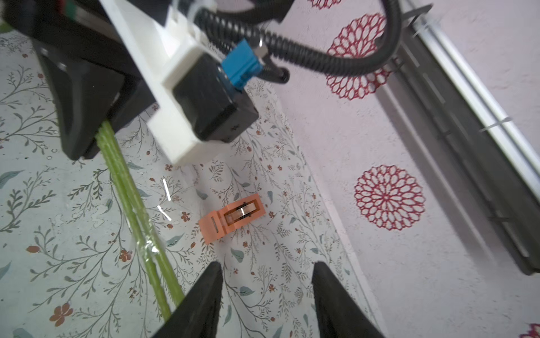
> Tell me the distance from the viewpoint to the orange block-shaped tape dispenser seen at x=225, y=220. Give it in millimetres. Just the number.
353
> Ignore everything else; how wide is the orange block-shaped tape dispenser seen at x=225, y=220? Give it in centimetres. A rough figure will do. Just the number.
4
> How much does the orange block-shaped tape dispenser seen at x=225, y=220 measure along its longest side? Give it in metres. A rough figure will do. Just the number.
0.12
